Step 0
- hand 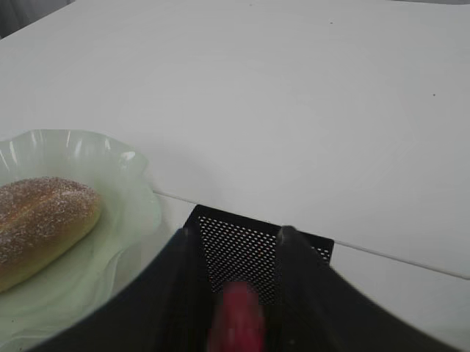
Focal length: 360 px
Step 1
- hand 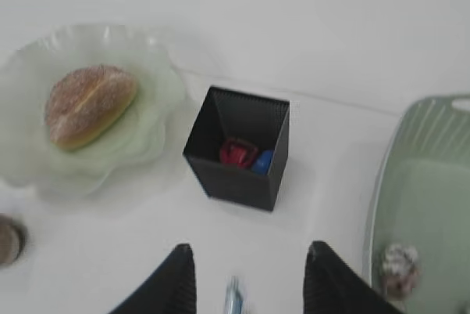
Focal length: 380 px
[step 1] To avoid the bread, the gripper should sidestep right.
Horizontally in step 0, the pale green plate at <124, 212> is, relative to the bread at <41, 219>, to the right.
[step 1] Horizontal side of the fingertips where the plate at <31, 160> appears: left
